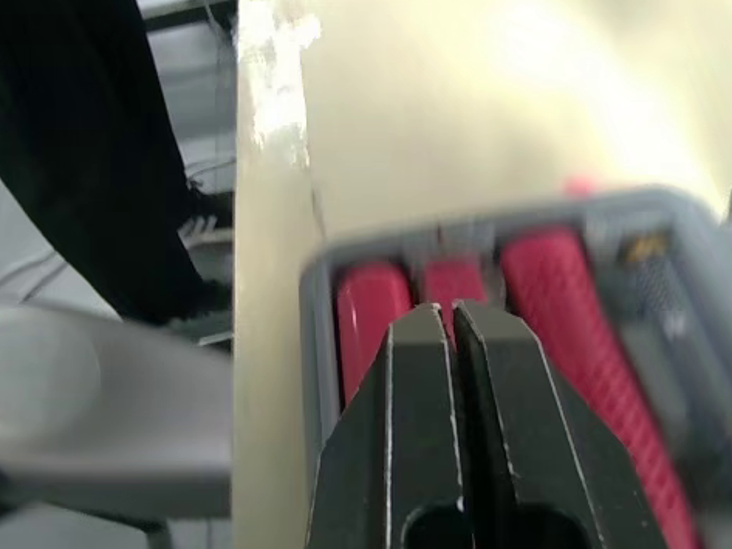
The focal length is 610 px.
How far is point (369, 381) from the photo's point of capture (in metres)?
0.071

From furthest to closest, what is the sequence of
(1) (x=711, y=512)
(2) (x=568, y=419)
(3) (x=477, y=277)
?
(3) (x=477, y=277), (1) (x=711, y=512), (2) (x=568, y=419)

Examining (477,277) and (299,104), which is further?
(299,104)

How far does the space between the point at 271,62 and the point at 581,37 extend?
5.25 inches

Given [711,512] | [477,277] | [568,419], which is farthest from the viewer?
[477,277]

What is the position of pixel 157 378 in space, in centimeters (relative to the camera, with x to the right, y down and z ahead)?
(-10.1, 5.0, 29.6)

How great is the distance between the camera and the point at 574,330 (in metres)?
0.146

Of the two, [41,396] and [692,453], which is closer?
[692,453]

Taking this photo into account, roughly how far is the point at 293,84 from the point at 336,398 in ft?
0.528

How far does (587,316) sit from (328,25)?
0.199 metres

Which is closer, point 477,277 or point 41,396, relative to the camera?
point 477,277

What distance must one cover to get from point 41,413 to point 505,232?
0.221 m

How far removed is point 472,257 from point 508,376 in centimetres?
9.8

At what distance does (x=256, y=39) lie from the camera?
0.919ft

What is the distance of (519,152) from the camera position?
0.719 ft

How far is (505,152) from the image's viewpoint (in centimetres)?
22.0

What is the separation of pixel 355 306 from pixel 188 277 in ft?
2.569

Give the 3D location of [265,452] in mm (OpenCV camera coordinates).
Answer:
(-27, 47, 160)

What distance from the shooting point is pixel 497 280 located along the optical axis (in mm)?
164

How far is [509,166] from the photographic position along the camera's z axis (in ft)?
0.708

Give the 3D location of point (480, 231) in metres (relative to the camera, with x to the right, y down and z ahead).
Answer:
(0.031, -0.012, 0.164)

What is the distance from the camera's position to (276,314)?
0.188m

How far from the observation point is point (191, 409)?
304 mm
